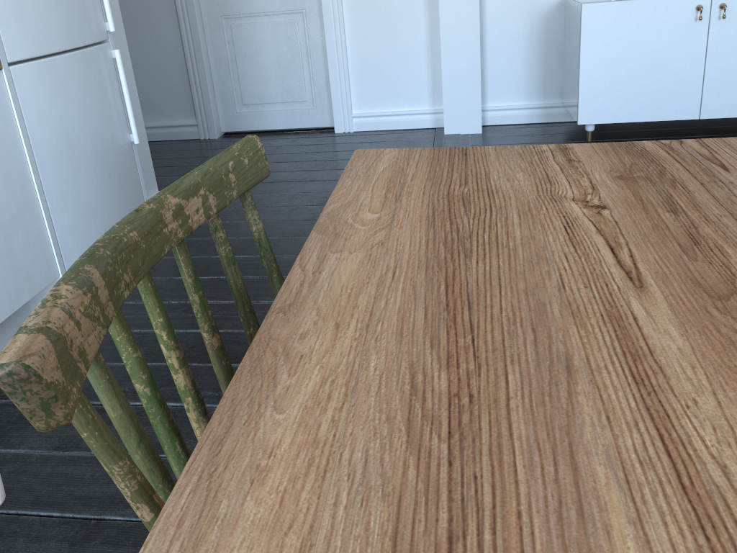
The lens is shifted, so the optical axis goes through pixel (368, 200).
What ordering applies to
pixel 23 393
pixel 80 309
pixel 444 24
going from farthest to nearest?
1. pixel 444 24
2. pixel 80 309
3. pixel 23 393

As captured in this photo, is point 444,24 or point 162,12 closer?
point 444,24

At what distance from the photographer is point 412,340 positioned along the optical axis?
1.69 ft

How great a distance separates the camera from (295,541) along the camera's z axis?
13.4 inches

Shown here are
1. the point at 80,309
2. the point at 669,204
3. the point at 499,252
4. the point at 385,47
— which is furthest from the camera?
the point at 385,47

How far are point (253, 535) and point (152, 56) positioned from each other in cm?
413

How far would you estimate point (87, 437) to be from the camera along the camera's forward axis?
0.39 m

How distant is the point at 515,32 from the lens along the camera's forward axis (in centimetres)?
375

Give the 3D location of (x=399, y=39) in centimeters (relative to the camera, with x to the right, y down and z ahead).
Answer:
(19, -98, 385)

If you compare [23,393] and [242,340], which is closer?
[23,393]

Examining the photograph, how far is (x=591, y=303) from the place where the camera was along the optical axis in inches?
21.6

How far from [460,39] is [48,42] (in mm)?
2268

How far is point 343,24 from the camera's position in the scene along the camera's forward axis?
384cm

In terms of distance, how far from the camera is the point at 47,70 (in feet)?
6.52

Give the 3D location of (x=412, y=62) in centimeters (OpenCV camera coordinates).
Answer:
(27, -85, 389)

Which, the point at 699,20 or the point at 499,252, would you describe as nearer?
the point at 499,252

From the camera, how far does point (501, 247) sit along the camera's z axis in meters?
0.67

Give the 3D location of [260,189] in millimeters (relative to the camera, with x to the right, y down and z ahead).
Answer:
(-534, -55, 3147)

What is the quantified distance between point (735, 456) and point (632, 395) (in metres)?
0.07

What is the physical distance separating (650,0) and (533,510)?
322 cm

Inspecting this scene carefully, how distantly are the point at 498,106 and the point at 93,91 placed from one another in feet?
8.03

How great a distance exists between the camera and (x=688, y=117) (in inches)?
128

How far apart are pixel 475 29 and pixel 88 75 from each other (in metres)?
2.16
